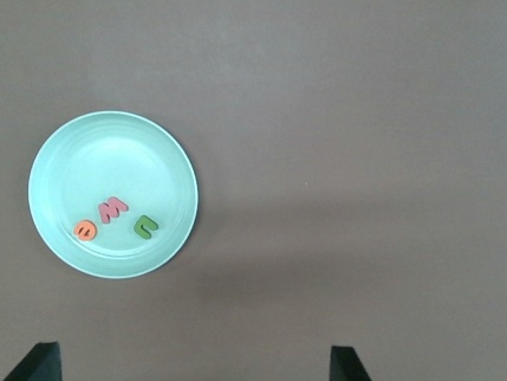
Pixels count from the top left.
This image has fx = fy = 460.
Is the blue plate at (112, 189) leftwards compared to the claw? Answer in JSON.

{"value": true}

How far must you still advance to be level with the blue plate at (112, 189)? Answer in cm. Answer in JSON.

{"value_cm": 39.5}

